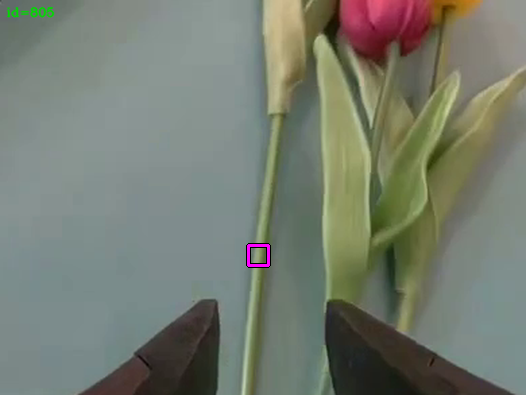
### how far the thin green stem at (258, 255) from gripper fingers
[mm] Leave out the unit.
48

